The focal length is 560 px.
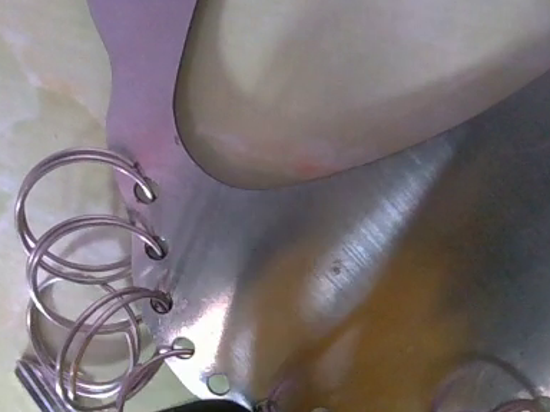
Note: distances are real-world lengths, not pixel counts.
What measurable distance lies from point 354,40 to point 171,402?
0.07 m

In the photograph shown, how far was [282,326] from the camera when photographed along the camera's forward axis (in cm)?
9.8

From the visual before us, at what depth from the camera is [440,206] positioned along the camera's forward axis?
90 mm

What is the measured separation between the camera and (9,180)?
102mm

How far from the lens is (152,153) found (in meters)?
0.10

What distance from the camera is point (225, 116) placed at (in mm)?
93

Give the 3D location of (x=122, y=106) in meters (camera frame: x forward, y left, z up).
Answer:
(0.096, 0.025, 0.016)

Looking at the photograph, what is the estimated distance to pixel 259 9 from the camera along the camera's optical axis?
8.9cm

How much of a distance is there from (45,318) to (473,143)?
8.3 centimetres

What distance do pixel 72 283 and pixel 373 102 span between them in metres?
0.06

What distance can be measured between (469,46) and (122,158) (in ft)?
0.19

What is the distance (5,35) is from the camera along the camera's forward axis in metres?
0.10

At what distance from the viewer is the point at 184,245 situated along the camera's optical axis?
0.323 ft

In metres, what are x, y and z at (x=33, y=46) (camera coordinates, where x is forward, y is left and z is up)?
(0.096, 0.040, 0.027)

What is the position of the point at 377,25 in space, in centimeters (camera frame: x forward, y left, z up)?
(8.7, -1.5, 2.7)

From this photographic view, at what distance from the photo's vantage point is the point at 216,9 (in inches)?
3.56

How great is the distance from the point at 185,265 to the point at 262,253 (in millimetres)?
14

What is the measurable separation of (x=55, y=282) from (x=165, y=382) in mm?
28
